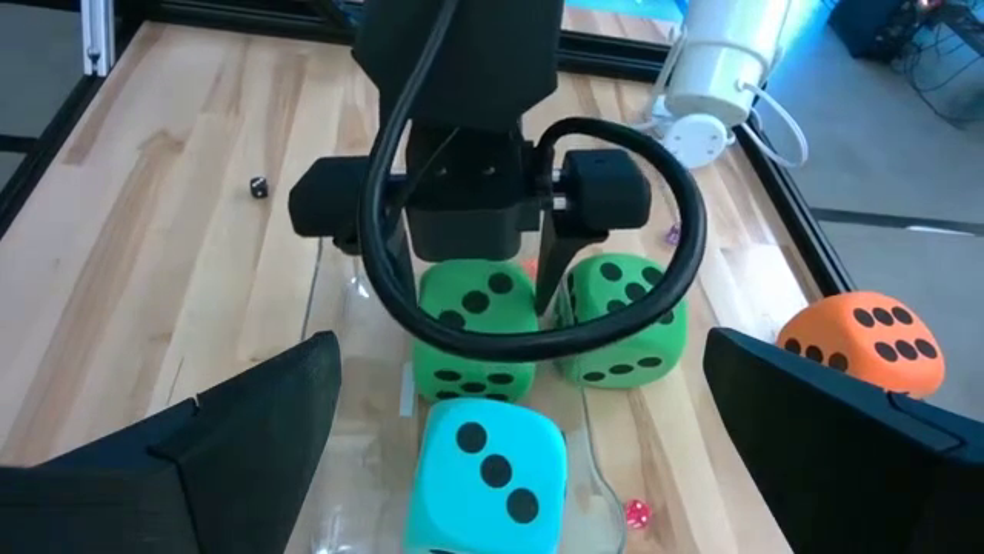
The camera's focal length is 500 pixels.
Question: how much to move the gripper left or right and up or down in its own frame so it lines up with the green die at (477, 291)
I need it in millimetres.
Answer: 18mm to the left and 67mm down.

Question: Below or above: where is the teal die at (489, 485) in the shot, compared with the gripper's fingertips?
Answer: Below.

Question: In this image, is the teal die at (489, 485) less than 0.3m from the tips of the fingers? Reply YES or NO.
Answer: YES.

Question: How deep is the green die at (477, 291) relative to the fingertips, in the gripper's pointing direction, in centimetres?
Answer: 20.5cm.

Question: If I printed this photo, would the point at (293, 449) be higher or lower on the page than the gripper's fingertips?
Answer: Lower.

